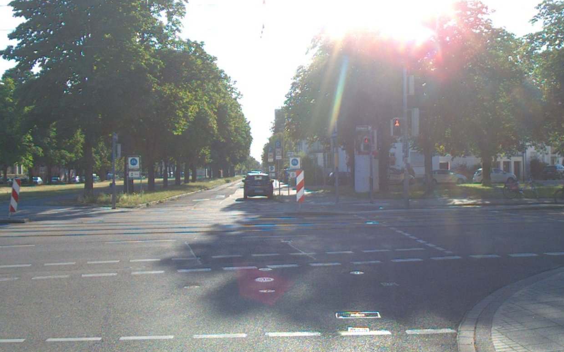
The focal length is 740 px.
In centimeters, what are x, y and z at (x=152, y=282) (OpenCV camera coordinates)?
(-184, 144, 1051)

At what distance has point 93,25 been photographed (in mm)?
39085

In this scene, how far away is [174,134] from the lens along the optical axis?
5531 centimetres

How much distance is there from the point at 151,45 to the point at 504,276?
130 feet

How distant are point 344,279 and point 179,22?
4105cm

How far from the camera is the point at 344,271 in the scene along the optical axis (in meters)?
11.0

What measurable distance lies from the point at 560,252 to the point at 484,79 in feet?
73.3

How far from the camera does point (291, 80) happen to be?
5652 cm

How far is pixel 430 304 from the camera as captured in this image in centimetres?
858

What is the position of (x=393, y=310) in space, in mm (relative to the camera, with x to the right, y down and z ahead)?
(1249, 1439, 8202)

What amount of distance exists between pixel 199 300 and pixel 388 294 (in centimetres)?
234

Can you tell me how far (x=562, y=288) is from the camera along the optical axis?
9079mm

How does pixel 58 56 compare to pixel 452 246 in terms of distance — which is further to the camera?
pixel 58 56

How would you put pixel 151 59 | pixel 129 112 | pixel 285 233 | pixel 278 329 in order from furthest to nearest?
pixel 151 59 → pixel 129 112 → pixel 285 233 → pixel 278 329

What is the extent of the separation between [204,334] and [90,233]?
11.3 m

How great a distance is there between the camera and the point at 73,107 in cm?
3519

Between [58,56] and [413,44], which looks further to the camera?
[58,56]

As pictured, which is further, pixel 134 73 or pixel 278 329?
pixel 134 73

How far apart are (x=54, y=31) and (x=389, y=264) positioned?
92.6ft

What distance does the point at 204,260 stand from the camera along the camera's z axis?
12.5 m

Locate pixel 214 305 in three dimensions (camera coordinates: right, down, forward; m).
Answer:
(-0.79, 1.44, 8.57)

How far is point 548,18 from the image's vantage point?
3682 centimetres

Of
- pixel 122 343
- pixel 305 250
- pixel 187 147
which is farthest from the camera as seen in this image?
pixel 187 147
